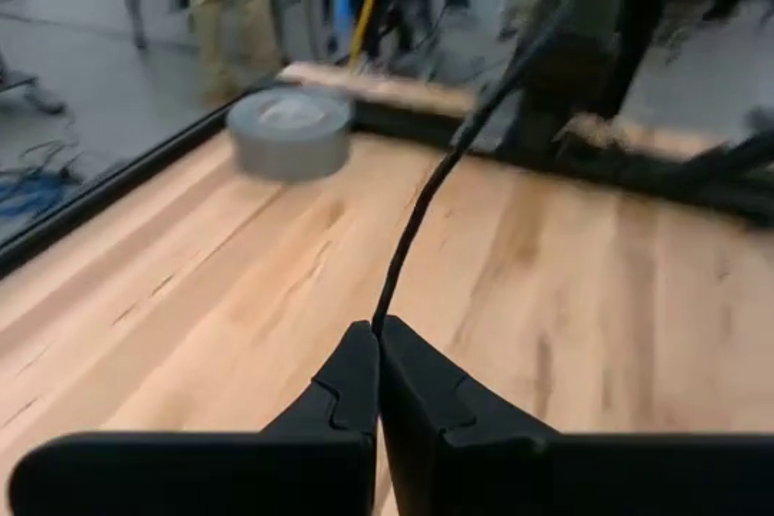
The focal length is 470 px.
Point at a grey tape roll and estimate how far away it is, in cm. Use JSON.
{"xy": [290, 122], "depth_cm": 50.9}
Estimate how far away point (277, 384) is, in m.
0.315
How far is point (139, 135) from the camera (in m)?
2.120
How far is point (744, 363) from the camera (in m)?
0.322
